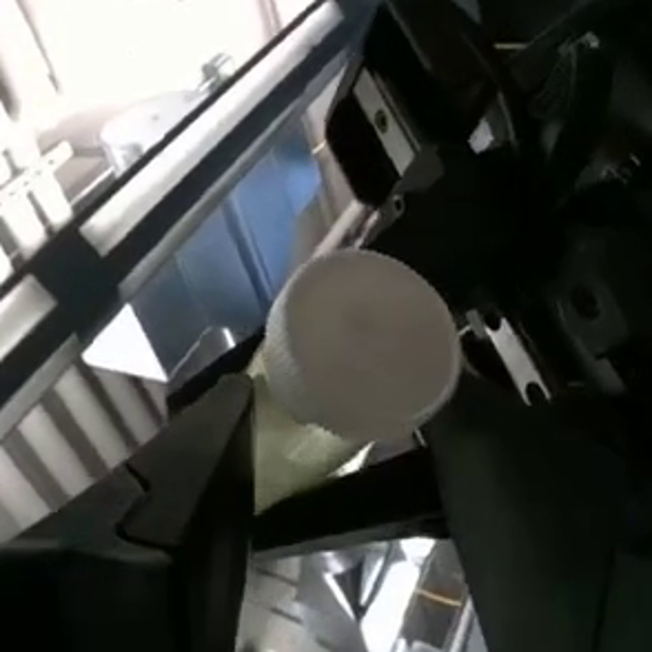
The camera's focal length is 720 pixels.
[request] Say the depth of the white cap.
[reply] 9.4 centimeters.
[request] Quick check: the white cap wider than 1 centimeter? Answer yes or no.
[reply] Yes.
